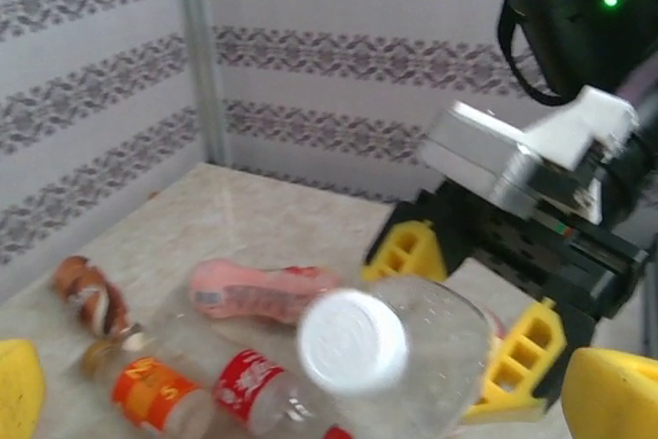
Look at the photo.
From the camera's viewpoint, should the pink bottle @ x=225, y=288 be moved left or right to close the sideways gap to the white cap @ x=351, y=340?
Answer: right
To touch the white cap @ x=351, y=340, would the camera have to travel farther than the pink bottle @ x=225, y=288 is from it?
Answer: no
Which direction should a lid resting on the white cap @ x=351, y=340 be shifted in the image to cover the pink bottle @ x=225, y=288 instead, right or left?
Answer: left
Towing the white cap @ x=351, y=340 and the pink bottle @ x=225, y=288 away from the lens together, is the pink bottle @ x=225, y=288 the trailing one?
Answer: no
